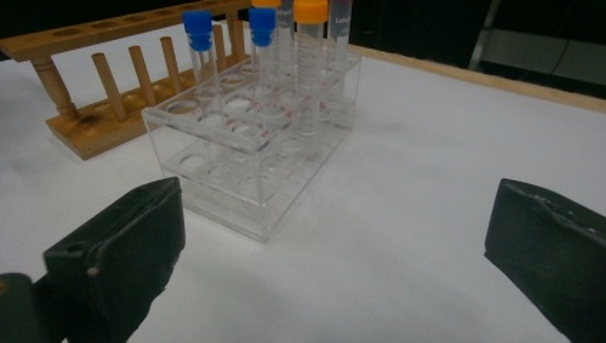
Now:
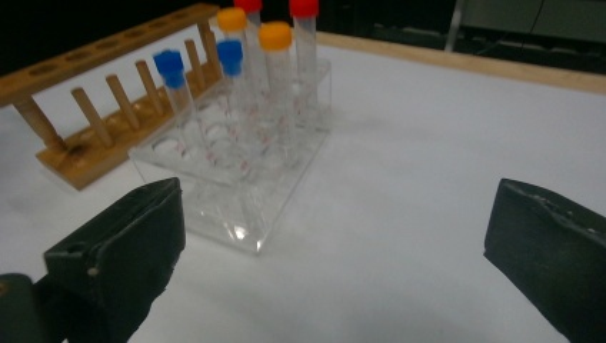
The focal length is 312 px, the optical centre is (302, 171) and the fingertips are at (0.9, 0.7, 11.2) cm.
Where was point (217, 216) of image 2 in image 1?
[228, 194]
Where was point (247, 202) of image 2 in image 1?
[262, 181]
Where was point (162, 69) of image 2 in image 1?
[190, 27]
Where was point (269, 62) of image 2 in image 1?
[300, 45]
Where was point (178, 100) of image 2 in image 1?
[202, 67]
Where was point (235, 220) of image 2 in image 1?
[246, 199]
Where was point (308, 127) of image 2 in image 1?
[330, 121]
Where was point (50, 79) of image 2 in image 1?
[73, 40]
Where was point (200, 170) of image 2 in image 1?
[217, 134]
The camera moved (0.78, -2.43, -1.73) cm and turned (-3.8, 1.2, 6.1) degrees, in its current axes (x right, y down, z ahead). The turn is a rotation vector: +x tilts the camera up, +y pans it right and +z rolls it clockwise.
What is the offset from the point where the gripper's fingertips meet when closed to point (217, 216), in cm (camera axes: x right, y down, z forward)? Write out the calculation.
In image 1: (228, 194)
Lens distortion: small
With the camera's turn undone = (228, 194) rotated by (3.8, -1.2, -6.1) degrees = (223, 181)
Disparity in y = 181 - 216 = -35 px
Pixels from centre = 181 - 171 = 10 px
Depth = (focal length × move down - pixels from centre × move ahead) / disparity = (312 × (-2.43) - 10 × (-1.73)) / (-35) = (-758.16 - (-17.3)) / (-35) = -740.86 / (-35) = 21.2 cm
Right of the camera = (x - centre x) × depth / focal length = (217 - 302) × 21.2 / 312 = -5.8 cm
Down from the camera = (y - centre y) × depth / focal length = (216 - 171) × 21.2 / 312 = 3.1 cm
From the fingertips = (right, down, depth) - fingertips = (-5.8, 3.1, 21.2) - (0.9, 0.7, 11.2) = (-6.7, 2.4, 10.0) cm
If I closed now, would that point be between the fingertips? no
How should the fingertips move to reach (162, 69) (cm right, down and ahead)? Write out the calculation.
In image 1: (190, 27)
Lens distortion: small
With the camera's turn undone = (190, 27) rotated by (3.8, -1.2, -6.1) degrees = (162, 14)
Disparity in y = 14 - 69 = -55 px
Pixels from centre = 14 - 171 = -157 px
Depth = (focal length × move down - pixels from centre × move ahead) / disparity = (312 × (-2.43) - (-157) × (-1.73)) / (-55) = (-758.16 - 271.61) / (-55) = -1029.77 / (-55) = 18.7 cm
Right of the camera = (x - centre x) × depth / focal length = (162 - 302) × 18.7 / 312 = -8.4 cm
Down from the camera = (y - centre y) × depth / focal length = (69 - 171) × 18.7 / 312 = -6.1 cm
From the fingertips = (right, down, depth) - fingertips = (-8.4, -6.1, 18.7) - (0.9, 0.7, 11.2) = (-9.3, -6.8, 7.5) cm
If I closed now, would that point be between the fingertips? no
